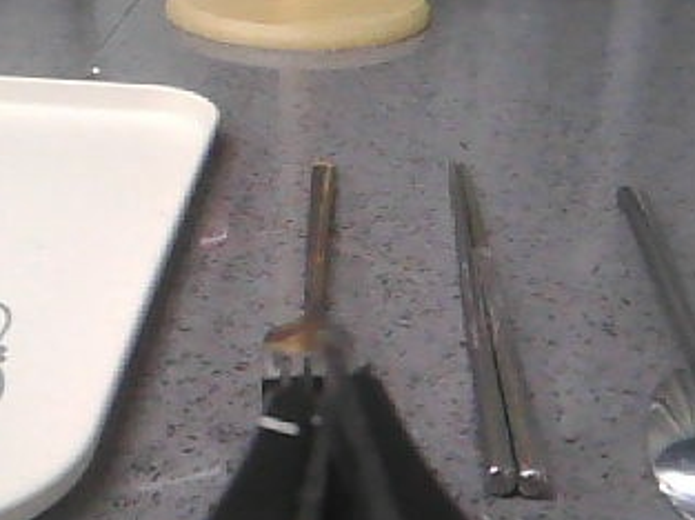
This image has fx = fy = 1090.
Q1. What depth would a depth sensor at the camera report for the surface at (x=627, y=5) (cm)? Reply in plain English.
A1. About 66.0 cm.

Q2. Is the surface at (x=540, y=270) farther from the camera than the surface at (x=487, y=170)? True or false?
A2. false

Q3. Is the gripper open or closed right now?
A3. The gripper looks closed or nearly closed, with its dark fingertips close together.

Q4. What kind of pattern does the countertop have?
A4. Grey with dark speckles

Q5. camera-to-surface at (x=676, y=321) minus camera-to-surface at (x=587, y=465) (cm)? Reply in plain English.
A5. It's 5.8 cm farther away.

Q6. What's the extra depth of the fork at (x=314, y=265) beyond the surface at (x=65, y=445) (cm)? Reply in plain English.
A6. 8.5 cm.

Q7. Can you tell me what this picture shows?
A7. A robot gripper reaches toward a fork on a speckled grey surface, with a pair of metal chopsticks and a spoon to the right, part of a white tray to the left and a round pale wooden object behind.

